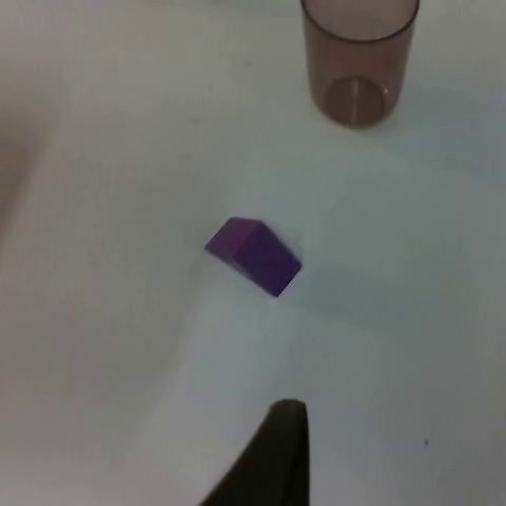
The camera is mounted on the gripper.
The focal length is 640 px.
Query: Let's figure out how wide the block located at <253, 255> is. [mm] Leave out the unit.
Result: 32
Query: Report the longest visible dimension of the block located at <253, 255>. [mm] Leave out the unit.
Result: 58
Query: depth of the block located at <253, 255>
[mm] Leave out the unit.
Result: 382
